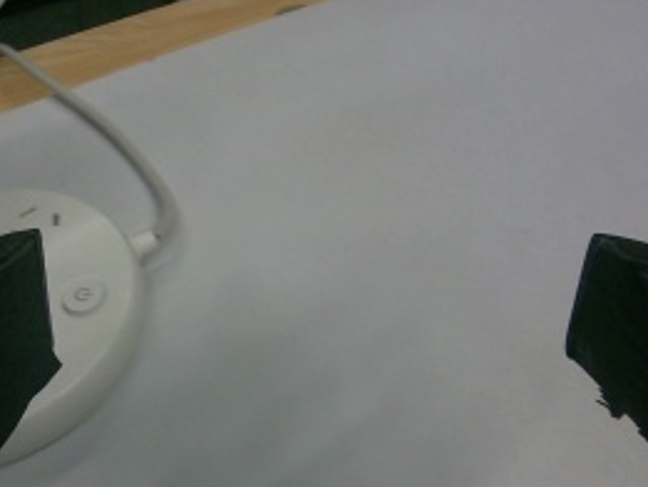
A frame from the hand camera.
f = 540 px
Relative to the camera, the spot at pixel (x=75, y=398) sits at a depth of 0.176 meters.
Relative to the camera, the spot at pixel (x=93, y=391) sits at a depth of 0.182 meters.
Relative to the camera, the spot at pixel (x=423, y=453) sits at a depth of 0.207 meters.
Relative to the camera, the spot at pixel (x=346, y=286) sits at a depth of 0.251 meters.
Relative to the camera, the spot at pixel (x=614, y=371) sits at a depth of 0.086 meters.
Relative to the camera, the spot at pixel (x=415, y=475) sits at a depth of 0.201 meters.
